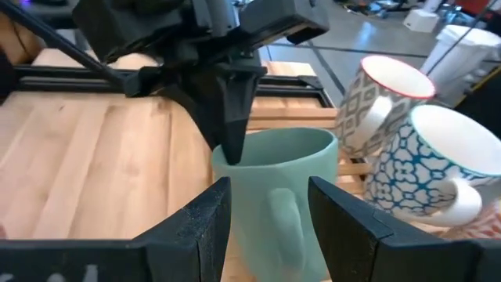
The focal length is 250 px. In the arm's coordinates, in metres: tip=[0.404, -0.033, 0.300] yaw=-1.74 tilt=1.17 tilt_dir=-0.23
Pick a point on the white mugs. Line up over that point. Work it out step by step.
White mugs: at (383, 93)
Spot straight below the gripper: (247, 255)
Gap right in the picture ≈ 0.133 m
Gap up in the picture ≈ 0.154 m
Picture right, in the arm's axes = (cos(yaw), sin(yaw)) = (cos(-1.74), sin(-1.74)) = (-0.168, -0.986)
Picture up, in the arm's axes = (-sin(yaw), cos(yaw)) = (0.986, -0.168)
Move = gap right × picture right + gap up × picture up = 0.133 × (-0.168, -0.986) + 0.154 × (0.986, -0.168) = (0.130, -0.157) m
Target = tip + move = (0.404, -0.033) + (0.130, -0.157) = (0.534, -0.190) m
Distance to move = √(0.130² + (-0.157)²) = 0.204 m
Lined up before the move (within 0.02 m)? 0.204 ≥ 0.02, so no
